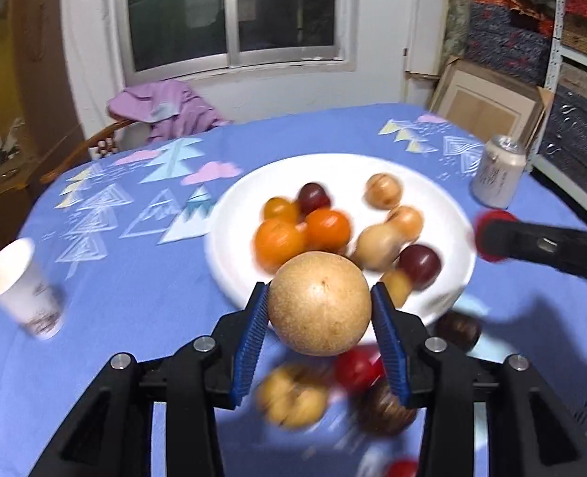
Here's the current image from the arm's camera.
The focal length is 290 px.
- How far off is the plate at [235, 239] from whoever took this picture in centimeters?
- The plate at [235, 239] has a depth from the camera of 27.7cm.
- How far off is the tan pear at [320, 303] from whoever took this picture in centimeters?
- The tan pear at [320, 303] has a depth from the camera of 10.4cm.
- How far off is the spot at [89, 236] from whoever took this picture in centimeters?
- The spot at [89, 236] has a depth from the camera of 31.4cm.
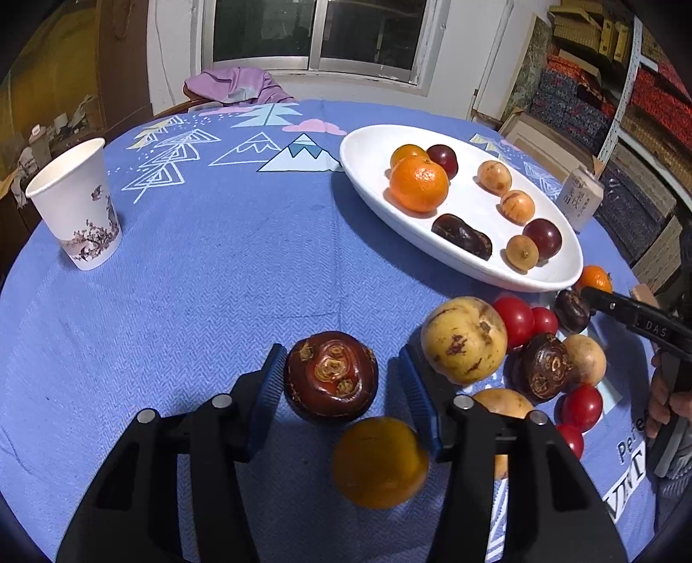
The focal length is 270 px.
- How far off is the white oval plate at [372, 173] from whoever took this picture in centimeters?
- The white oval plate at [372, 173] has a depth from the camera of 22.9cm.
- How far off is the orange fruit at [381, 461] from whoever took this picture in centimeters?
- The orange fruit at [381, 461] has a depth from the camera of 7.4cm.
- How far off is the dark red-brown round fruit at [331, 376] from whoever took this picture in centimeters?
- The dark red-brown round fruit at [331, 376] has a depth from the camera of 10.1cm.
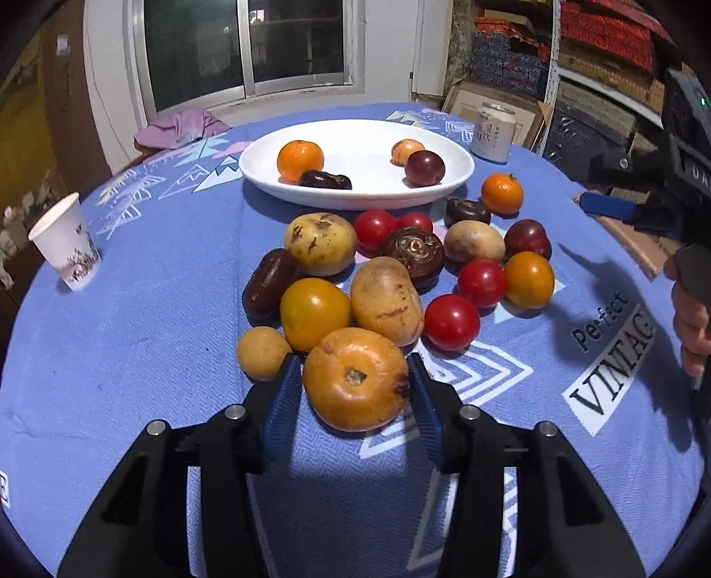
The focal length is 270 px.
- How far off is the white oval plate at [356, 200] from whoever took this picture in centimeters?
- The white oval plate at [356, 200] has a depth from the camera of 19.1cm.
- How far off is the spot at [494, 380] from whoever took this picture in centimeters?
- The spot at [494, 380] has a depth from the camera of 12.7cm.
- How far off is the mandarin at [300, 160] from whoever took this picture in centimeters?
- The mandarin at [300, 160] has a depth from the camera of 23.1cm.
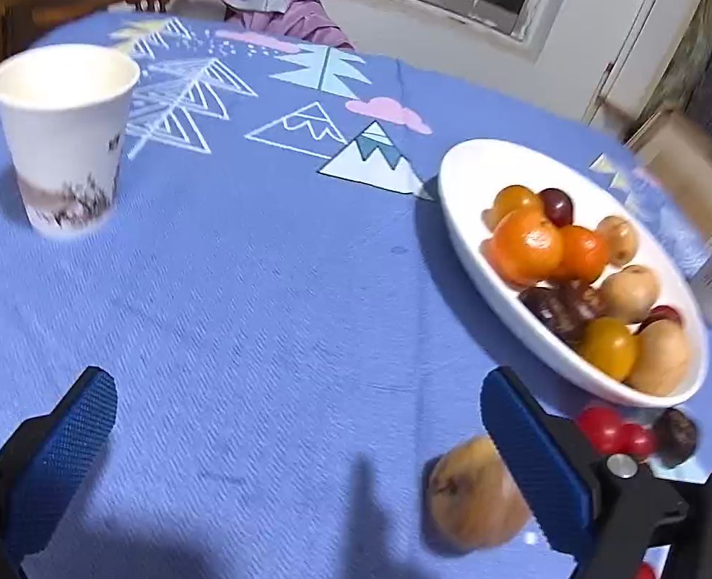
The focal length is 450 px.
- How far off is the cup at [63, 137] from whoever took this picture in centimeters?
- The cup at [63, 137] has a depth from the camera of 14.6cm.
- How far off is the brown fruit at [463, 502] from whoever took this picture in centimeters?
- The brown fruit at [463, 502] has a depth from the camera of 14.3cm.
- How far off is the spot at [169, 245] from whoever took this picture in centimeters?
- The spot at [169, 245] has a depth from the camera of 21.2cm.
